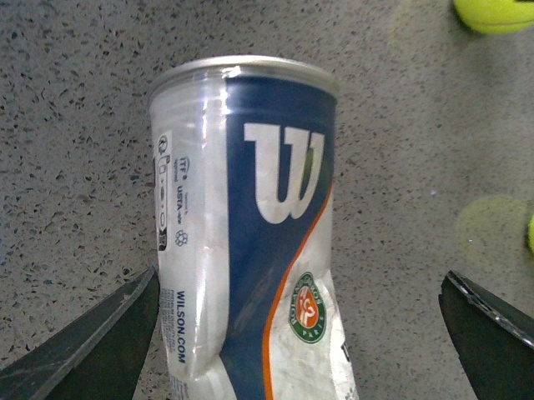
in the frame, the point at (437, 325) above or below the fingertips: below
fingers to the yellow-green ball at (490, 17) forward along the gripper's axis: 6 inches
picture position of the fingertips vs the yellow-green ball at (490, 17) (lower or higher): lower
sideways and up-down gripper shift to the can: 1 inch left; 2 inches up
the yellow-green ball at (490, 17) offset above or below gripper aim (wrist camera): 3 inches up
